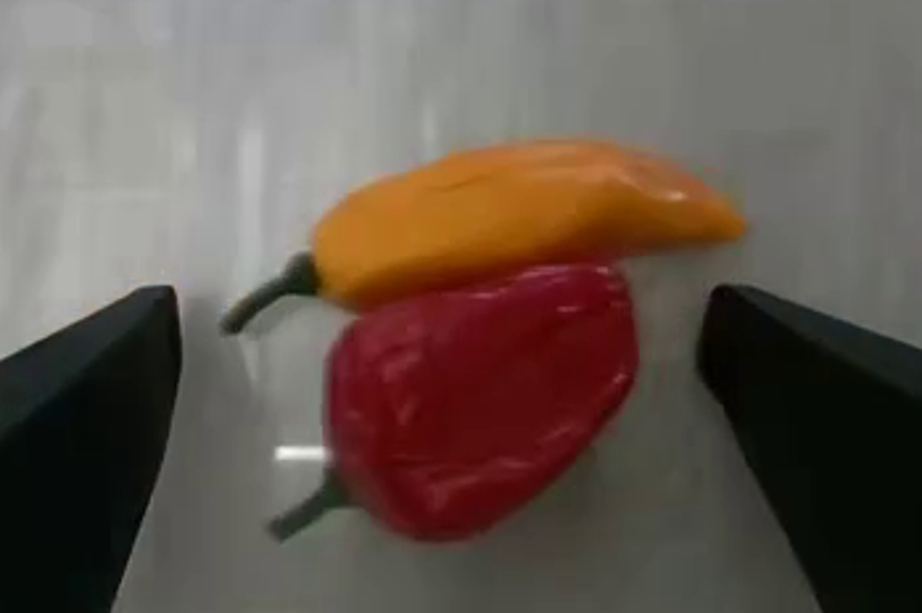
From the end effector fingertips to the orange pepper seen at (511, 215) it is 21 millimetres.
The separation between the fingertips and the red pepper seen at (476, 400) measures 22 millimetres.
